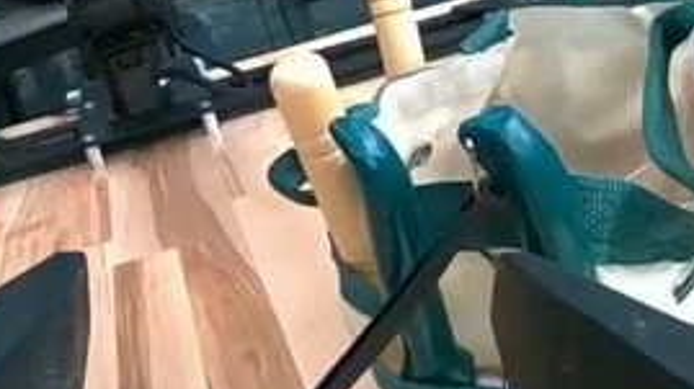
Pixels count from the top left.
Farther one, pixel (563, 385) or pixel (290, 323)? pixel (290, 323)
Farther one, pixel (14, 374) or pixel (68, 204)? pixel (68, 204)
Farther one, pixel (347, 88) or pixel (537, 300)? pixel (347, 88)
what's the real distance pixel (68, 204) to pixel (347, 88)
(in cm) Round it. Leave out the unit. 25
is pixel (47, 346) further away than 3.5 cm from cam Yes
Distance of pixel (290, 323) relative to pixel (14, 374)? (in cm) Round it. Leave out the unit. 34
